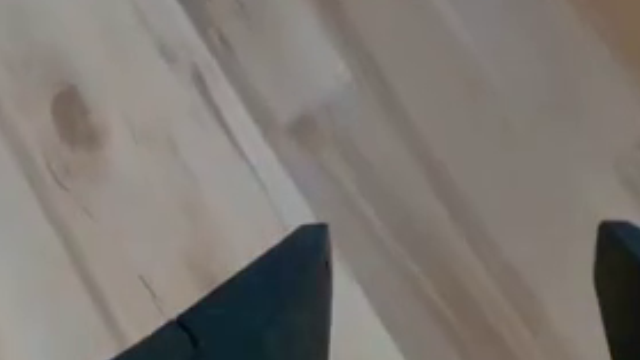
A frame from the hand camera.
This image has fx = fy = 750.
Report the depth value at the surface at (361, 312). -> 28.8 cm
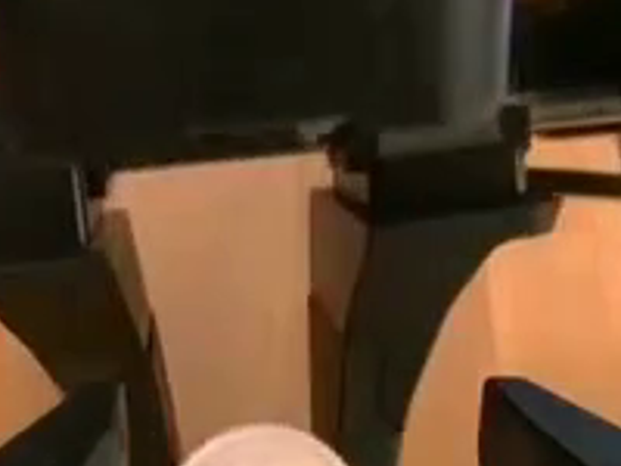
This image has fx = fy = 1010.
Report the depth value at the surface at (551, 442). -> 9.1 cm
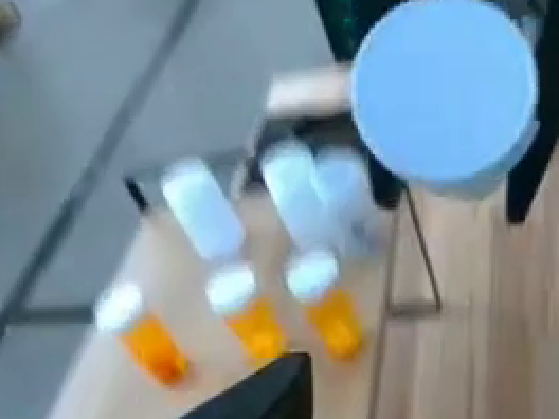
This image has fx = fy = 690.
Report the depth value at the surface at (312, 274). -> 34.0 cm
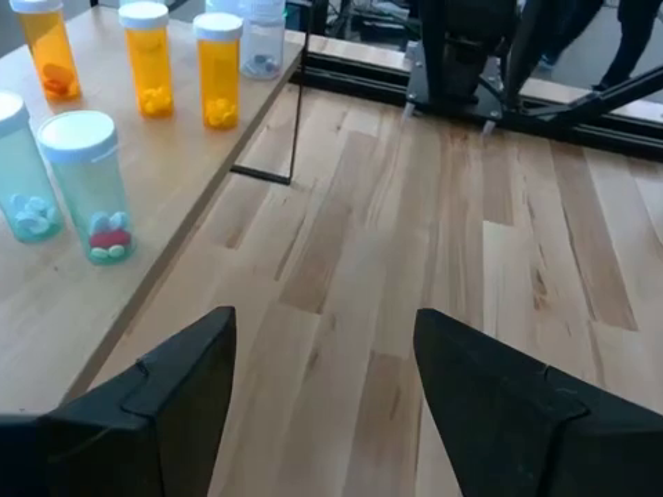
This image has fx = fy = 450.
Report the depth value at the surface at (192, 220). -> 22.6 cm
